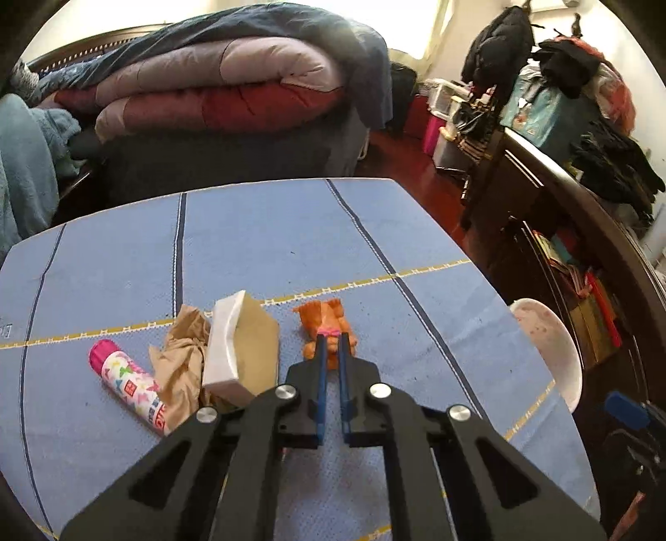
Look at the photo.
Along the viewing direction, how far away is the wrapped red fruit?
No wrapped red fruit in view

Point to the bed, then give the depth in meters.
<233, 96>, 0.295 meters

Tell me the distance between the camera and the orange toy.
Roughly 0.142 meters

